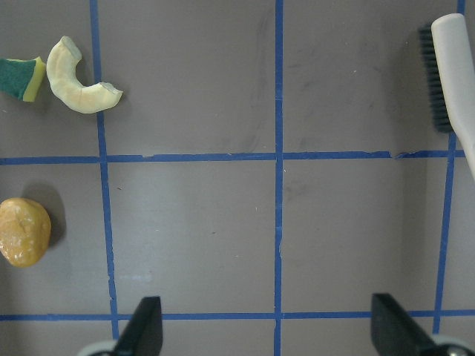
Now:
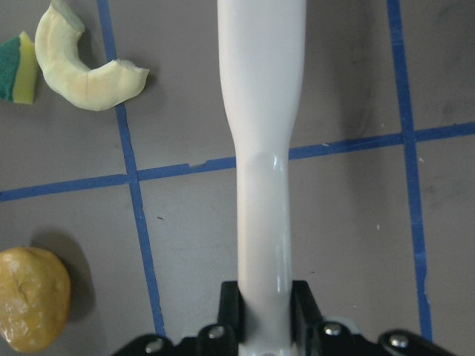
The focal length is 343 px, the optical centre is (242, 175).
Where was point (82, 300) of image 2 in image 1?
[57, 238]
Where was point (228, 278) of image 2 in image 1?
[160, 232]
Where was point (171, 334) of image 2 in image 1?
[117, 266]
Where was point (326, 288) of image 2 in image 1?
[221, 243]
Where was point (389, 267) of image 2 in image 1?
[260, 233]
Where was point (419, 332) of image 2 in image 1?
[274, 274]
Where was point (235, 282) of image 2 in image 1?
on the gripper
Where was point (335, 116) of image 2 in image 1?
[237, 138]
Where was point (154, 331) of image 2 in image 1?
[106, 263]
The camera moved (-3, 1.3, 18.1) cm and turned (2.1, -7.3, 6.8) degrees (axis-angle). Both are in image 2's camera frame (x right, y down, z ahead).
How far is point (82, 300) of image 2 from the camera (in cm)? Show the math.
Same point in image 1: (57, 238)
Lens distortion: small
With the camera's turn undone = (57, 238) rotated by (-2.1, 7.3, -6.8) degrees = (118, 265)
Shift in x = 118 - 82 = 36 px
Pixels from centre = 118 - 242 = -124 px
Depth = (focal length × move right - pixels from centre × move ahead) / shift = (343 × (-3) - (-124) × 18.1) / 36 = (-1029 - (-2244.4)) / 36 = 1215.4 / 36 = 33.8 cm
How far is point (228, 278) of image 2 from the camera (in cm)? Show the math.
Same point in image 1: (160, 232)
Lens distortion: small
With the camera's turn undone = (160, 232) rotated by (-2.1, 7.3, -6.8) degrees = (212, 250)
Shift in y = 250 - 278 = -28 px
Pixels from centre = 250 - 175 = 75 px
Depth = (focal length × move down - pixels from centre × move ahead) / shift = (343 × 1.3 - 75 × 18.1) / (-28) = (445.9 - 1357.5) / (-28) = -911.6 / (-28) = 32.6 cm
